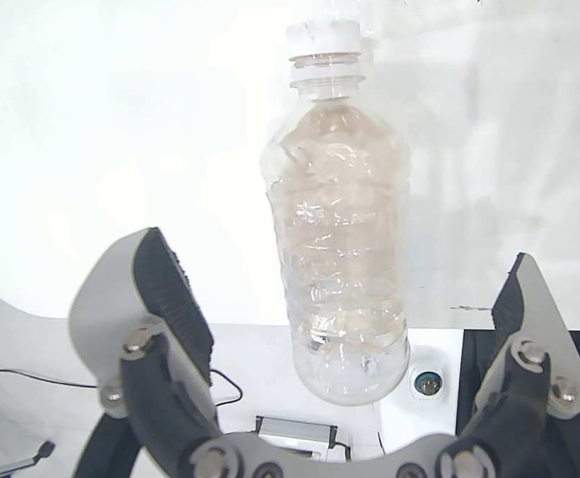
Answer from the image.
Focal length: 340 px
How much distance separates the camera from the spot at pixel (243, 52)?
0.173m
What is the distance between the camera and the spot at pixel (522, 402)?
0.069m
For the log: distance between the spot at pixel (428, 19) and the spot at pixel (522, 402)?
0.163m
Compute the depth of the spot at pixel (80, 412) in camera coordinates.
1.322m
